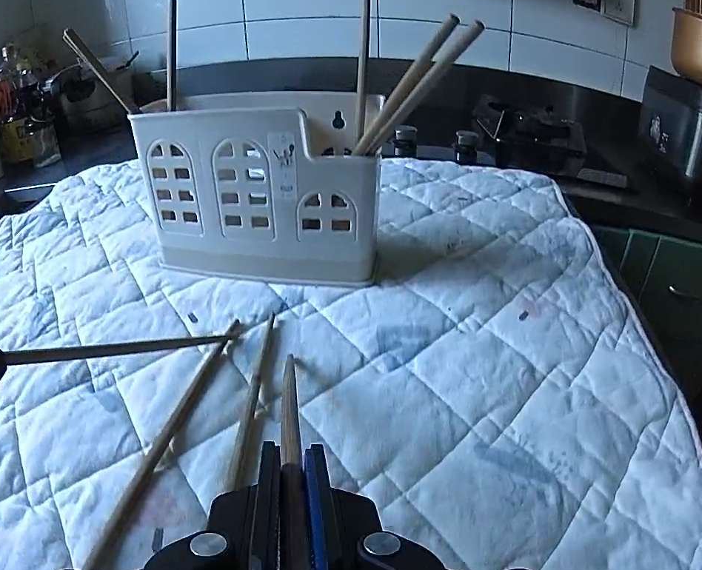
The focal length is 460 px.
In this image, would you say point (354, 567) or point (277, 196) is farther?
point (277, 196)

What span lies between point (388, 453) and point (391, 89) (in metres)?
1.024

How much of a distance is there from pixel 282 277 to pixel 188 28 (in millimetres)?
1010

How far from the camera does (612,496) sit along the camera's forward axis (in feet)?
0.690

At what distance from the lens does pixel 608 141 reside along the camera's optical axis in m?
0.975

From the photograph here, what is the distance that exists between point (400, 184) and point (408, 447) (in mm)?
381

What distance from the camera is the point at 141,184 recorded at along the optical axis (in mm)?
575

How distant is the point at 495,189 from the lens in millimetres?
560

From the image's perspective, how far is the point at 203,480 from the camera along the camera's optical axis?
0.215 m

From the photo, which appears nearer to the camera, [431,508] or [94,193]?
[431,508]

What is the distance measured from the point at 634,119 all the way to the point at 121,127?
52.73 inches

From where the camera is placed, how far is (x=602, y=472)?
8.82 inches

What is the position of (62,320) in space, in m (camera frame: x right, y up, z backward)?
(-0.240, -0.024, -0.327)

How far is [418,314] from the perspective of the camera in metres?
0.342

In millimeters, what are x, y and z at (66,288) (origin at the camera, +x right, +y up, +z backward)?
(-265, 4, -369)

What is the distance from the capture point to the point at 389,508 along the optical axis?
0.210 m

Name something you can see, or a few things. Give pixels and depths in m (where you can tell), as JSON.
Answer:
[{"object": "quilt", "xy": [473, 373], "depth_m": 0.291}, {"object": "holder", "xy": [266, 195], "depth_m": 0.335}, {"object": "chopstick", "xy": [288, 403]}]

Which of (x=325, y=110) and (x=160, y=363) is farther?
(x=325, y=110)
